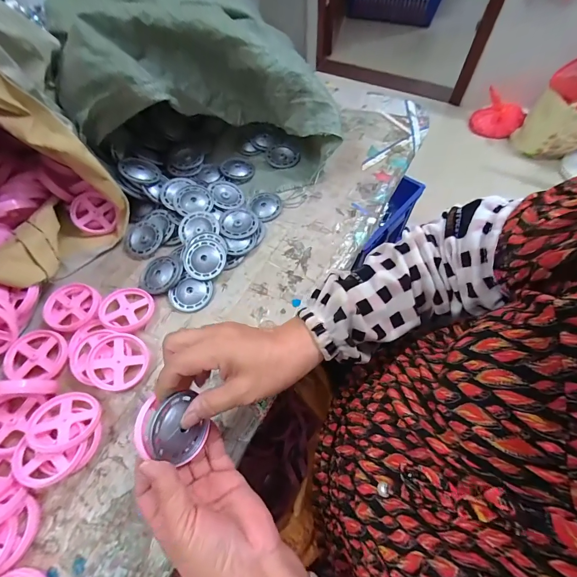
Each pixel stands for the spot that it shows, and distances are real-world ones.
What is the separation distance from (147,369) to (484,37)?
2.380 meters

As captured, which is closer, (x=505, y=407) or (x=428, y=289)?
(x=505, y=407)

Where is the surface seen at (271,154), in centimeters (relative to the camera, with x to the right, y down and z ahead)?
(-3.0, -23.7, 55.2)

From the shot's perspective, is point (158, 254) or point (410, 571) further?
point (158, 254)

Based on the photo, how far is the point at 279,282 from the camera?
0.429m

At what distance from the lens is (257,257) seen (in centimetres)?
45.2

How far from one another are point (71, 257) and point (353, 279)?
1.356 ft

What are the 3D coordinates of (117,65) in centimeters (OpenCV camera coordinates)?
(-23.6, -30.9, 43.2)

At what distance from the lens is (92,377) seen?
0.356 metres

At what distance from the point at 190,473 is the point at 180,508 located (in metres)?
0.056

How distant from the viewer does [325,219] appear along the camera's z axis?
0.478 metres

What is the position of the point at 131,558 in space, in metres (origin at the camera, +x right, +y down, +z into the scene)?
(-0.146, 0.251, 0.290)

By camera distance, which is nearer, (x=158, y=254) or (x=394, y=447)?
(x=394, y=447)

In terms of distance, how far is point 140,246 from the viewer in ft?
1.537

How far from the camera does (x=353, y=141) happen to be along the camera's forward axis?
0.576m

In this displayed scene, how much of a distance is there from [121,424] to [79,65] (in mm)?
502

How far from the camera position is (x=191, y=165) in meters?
0.536

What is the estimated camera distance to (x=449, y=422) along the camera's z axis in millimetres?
202

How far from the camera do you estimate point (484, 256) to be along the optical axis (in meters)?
0.272

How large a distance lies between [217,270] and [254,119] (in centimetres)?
29.9

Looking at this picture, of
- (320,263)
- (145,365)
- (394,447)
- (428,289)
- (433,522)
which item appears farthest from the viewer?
(320,263)

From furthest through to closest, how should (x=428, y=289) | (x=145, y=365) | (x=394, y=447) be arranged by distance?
(x=145, y=365)
(x=428, y=289)
(x=394, y=447)

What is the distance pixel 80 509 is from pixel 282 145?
57.7 centimetres
